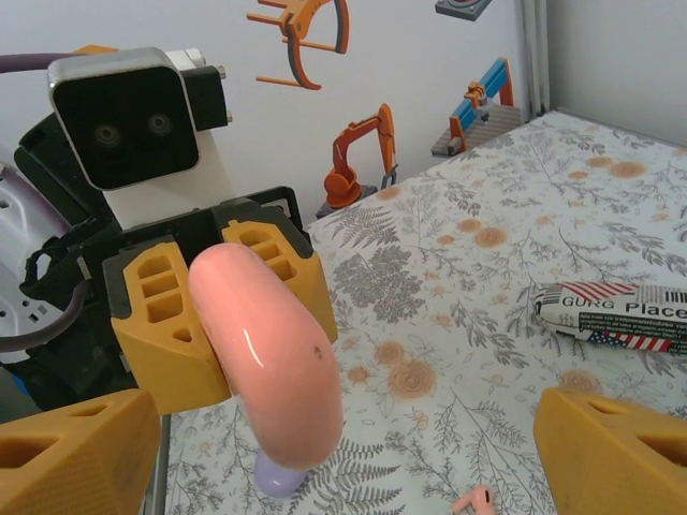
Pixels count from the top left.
Moving the pink earbud @ (x=478, y=498) which way, left or right, would make it more off-centre in the picture?
=> right
Turn this photo upside down. Is the gripper then to the right or left of the pink earbud @ (x=478, y=498)?
=> right
From the camera's view, if the gripper moved a little leftward, would the space between it and the flag-patterned packet @ (x=640, y=317) get smaller or larger?
=> larger
Which way should the gripper drift, left or right, to steer clear of the flag-patterned packet @ (x=640, y=317)?
=> left
Cutting away the image from the top down, is the flag-patterned packet @ (x=640, y=317) gone before the pink earbud @ (x=478, y=498)?
=> yes
